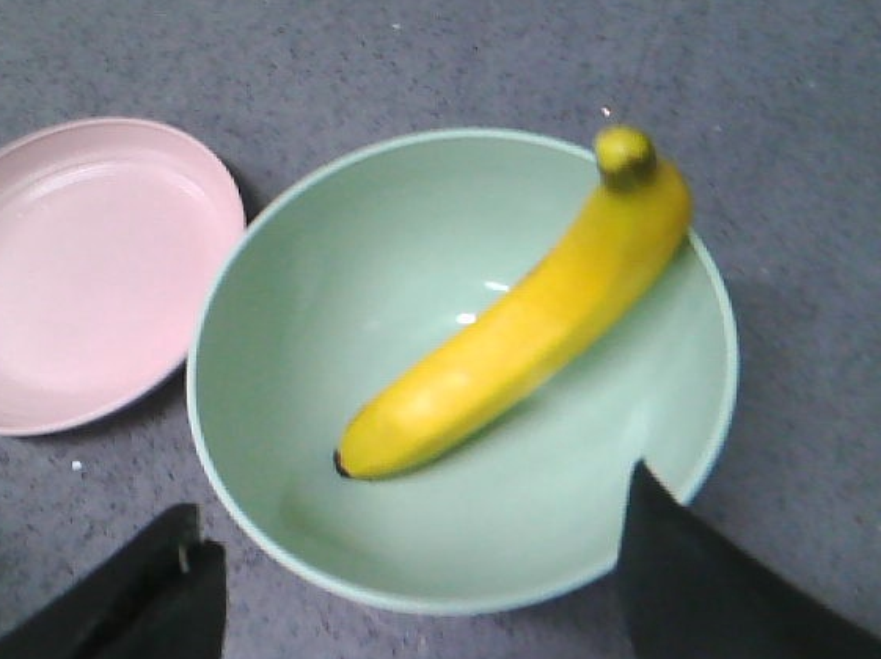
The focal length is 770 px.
Robot self-check: advance 57 cm in gripper direction; still short of the bowl at pixel <393, 243>? (yes/no)
no
For this frame, decide whether the end effector is aligned with the bowl at pixel <393, 243> to within 3.4 cm. (yes/no)
yes
Say how far the tool tip is from the plate at pixel <62, 265>. In cm, please.
roughly 38.7 cm
How should the TCP move, along its own three axes, to reach the banana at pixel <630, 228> (cm)?
right: 7.6 cm, up: 1.3 cm, forward: 17.0 cm
